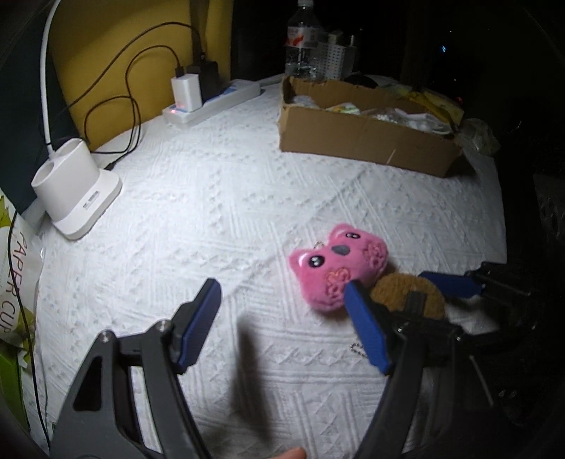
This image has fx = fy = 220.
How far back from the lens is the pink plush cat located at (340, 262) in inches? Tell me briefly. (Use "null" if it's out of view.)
5.5 inches from the camera.
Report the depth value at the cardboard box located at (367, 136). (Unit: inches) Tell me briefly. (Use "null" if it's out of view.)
I'd estimate 8.8 inches.
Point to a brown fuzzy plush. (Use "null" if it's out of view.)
(403, 293)
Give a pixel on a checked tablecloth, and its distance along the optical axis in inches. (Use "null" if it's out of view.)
null
